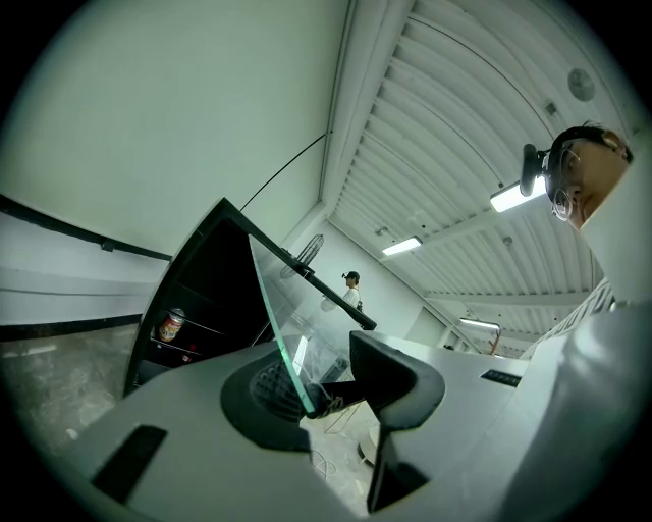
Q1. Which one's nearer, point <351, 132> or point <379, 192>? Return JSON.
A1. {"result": "point <351, 132>"}

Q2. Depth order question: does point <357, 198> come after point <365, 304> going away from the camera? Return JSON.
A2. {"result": false}

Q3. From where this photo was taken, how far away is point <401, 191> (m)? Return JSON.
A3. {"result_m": 2.02}

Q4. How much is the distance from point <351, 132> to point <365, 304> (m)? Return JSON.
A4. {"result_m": 3.66}

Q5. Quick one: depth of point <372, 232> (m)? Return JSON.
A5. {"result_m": 3.55}

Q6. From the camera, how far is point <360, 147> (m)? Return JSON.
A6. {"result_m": 1.82}

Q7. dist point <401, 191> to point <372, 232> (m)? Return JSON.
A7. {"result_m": 1.57}

